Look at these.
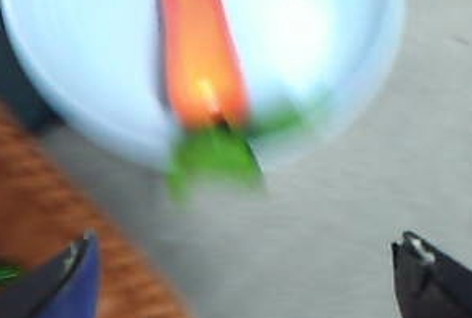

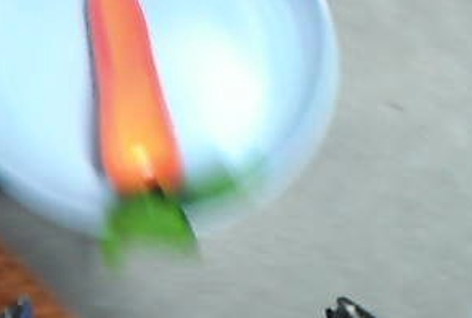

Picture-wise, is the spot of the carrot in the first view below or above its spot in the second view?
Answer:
Above.
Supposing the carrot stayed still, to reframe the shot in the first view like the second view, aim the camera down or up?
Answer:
Up.
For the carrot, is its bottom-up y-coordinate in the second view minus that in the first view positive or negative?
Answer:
Negative.
